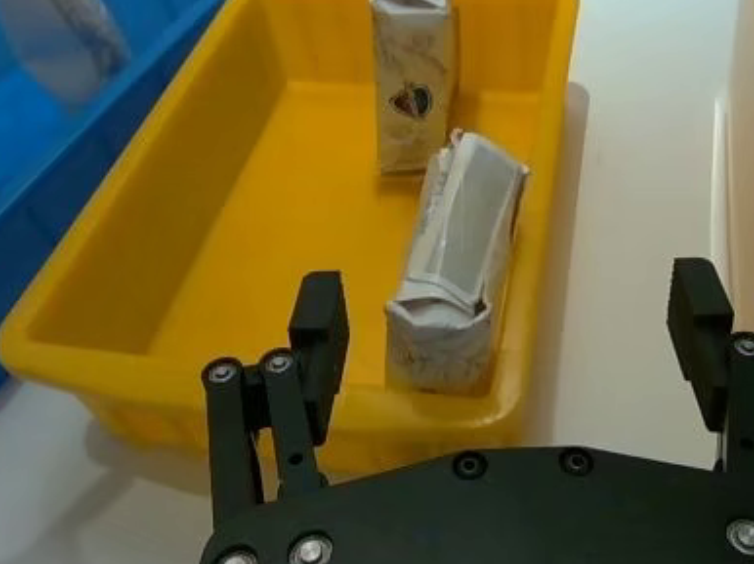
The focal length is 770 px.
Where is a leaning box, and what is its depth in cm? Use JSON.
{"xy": [460, 256], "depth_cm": 19.7}
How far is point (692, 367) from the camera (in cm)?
16.1
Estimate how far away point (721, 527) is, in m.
0.105
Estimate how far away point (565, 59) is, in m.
0.338
